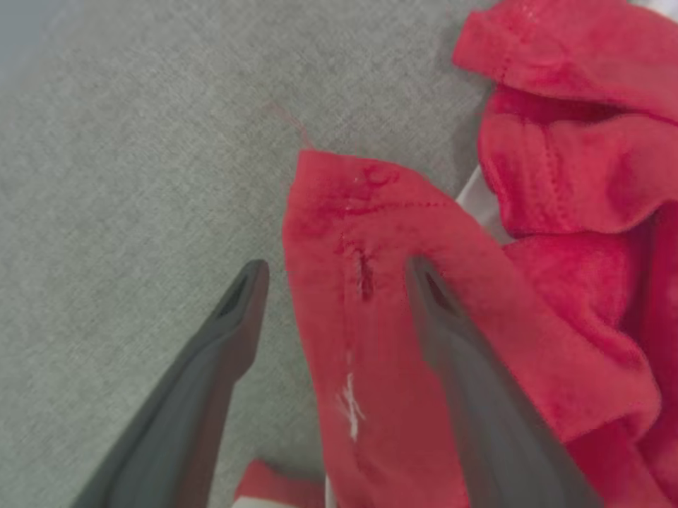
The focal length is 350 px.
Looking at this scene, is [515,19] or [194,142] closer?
[515,19]

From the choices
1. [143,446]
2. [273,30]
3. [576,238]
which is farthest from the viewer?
[273,30]

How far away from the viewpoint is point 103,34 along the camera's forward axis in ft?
0.411

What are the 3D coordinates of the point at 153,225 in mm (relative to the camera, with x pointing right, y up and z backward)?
(-68, 11, -127)

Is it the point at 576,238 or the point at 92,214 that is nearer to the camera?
the point at 576,238

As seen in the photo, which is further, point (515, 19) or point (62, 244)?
point (62, 244)

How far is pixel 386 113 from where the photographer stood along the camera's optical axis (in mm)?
120

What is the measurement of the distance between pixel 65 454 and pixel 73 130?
12.7cm

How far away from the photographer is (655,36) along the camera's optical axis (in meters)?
0.094

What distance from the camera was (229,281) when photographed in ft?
0.416

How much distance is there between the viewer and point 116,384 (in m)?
0.133

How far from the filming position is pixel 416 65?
0.388 feet

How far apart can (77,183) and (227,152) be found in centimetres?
5.9

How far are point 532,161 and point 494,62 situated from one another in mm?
39

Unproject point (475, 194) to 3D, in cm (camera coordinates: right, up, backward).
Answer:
(4.8, 2.1, -12.0)

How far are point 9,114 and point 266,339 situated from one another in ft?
0.436

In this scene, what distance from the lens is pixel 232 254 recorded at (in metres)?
0.126

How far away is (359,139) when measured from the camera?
0.121 metres

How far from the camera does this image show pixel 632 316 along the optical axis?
0.096 m

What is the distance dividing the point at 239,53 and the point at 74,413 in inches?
5.93

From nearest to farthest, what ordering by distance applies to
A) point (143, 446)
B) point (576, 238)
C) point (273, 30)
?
point (143, 446) < point (576, 238) < point (273, 30)

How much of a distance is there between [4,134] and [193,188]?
8.1cm

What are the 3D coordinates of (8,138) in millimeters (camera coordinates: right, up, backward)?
(-128, 45, -131)
